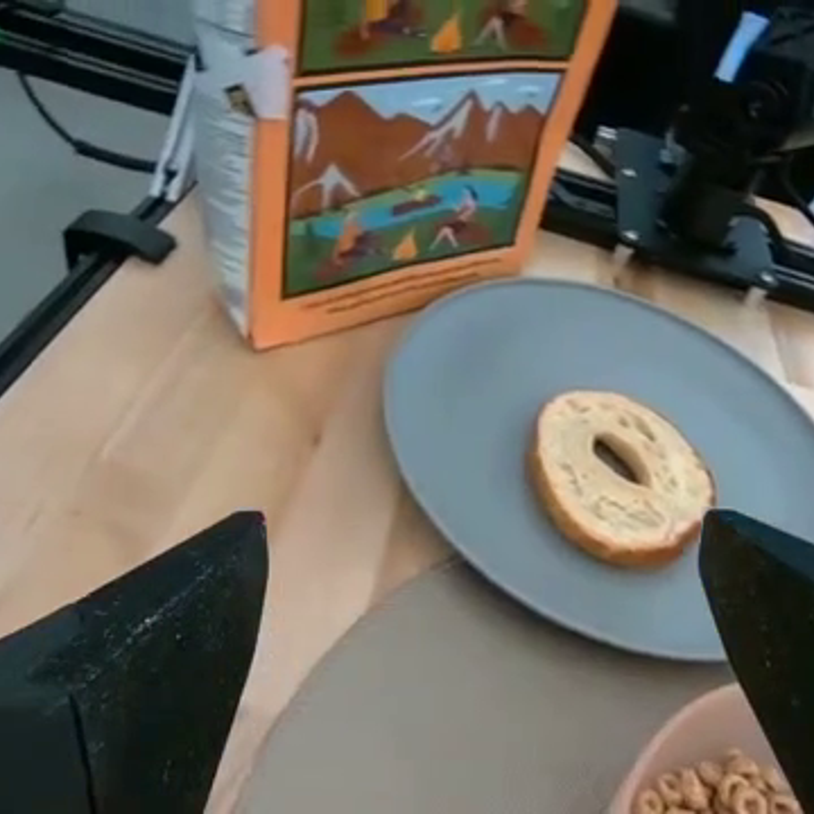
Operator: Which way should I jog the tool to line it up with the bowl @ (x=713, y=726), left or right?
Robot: Right, no doubt.
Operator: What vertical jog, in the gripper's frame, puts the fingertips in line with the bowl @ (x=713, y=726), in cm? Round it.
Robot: You'd move 14 centimeters down.
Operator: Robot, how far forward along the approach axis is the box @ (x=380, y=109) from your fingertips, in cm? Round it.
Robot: About 28 centimeters.
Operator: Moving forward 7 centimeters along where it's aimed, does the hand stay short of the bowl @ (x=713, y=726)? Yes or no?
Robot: yes
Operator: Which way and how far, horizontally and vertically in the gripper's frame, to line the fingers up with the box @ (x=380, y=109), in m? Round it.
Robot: Move 0.03 meters to the left and 0.07 meters up.
